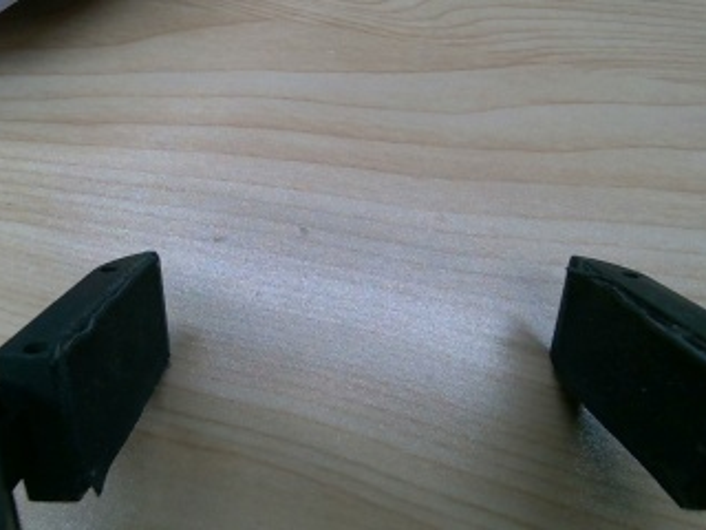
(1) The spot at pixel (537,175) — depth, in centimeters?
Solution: around 12.7 cm
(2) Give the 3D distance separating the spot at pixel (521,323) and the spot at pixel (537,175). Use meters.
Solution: around 0.042 m
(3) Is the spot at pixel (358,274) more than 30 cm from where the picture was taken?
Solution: nope
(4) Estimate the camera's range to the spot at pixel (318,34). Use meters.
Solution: around 0.147 m
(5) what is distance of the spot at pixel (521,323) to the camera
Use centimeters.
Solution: around 10.8 cm
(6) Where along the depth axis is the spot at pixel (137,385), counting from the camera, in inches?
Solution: around 3.0 in
